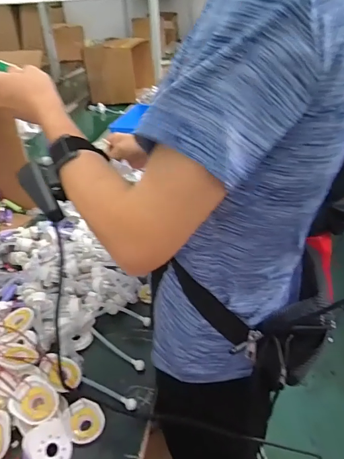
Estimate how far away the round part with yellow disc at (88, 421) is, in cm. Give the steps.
Opposite edges: (83, 397), (83, 445)
Physical size ≈ 6.2 cm
Apparent size = 445 − 397 = 48 px
Focal length ≈ 380 px
Depth = focal length × physical size / apparent size = 380 × 6.2 / 48 = 49.1 cm
